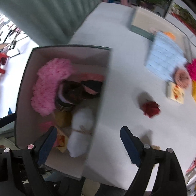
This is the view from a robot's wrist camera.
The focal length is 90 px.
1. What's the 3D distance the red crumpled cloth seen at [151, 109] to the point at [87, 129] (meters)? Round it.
0.17 m
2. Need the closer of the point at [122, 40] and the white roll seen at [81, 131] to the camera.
The white roll seen at [81, 131]
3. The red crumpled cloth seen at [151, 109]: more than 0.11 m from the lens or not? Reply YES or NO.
YES
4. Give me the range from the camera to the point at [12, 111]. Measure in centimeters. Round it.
89 cm
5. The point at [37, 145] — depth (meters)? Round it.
0.06 m
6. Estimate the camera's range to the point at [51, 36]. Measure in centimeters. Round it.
58 cm
